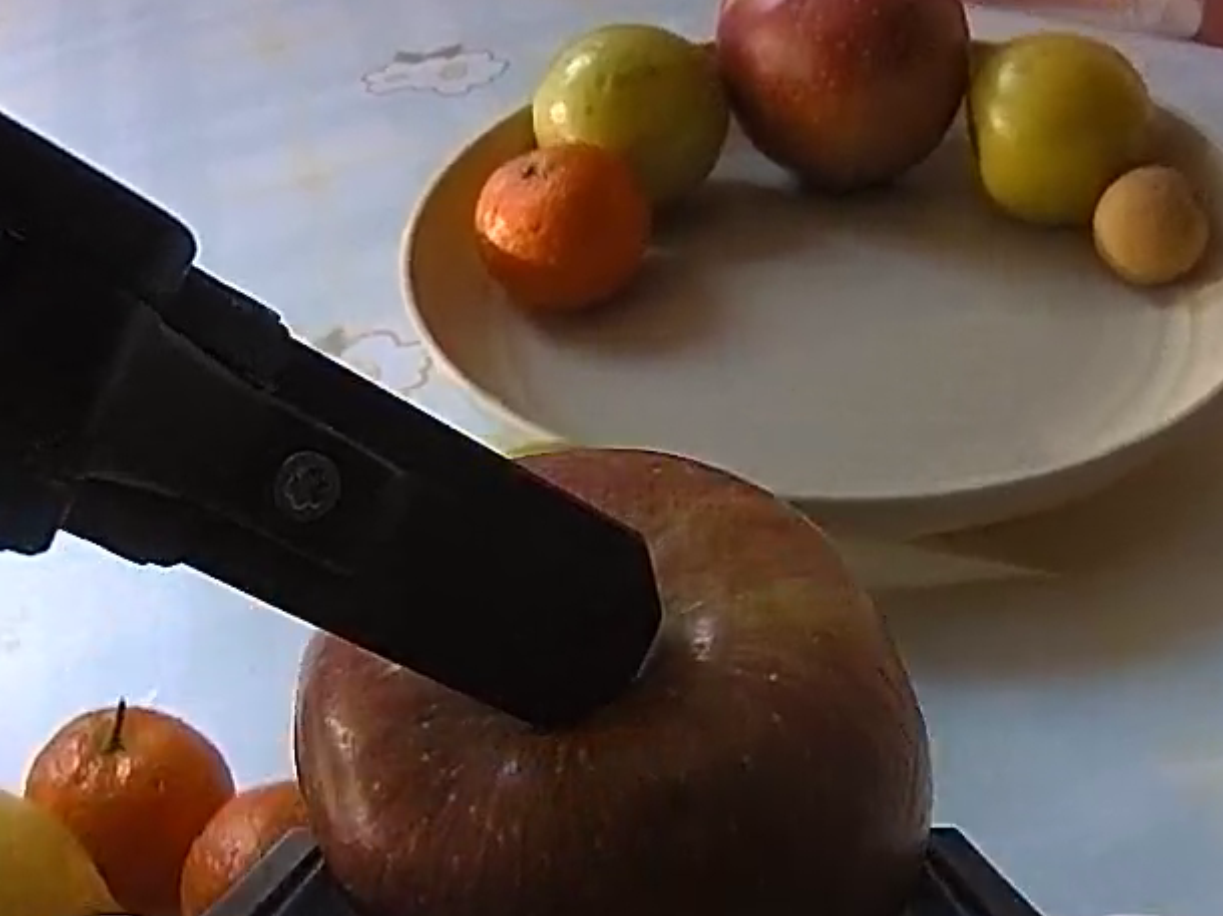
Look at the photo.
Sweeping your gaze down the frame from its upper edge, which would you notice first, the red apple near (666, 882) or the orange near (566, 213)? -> the orange
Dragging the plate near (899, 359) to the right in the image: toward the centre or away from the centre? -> away from the centre
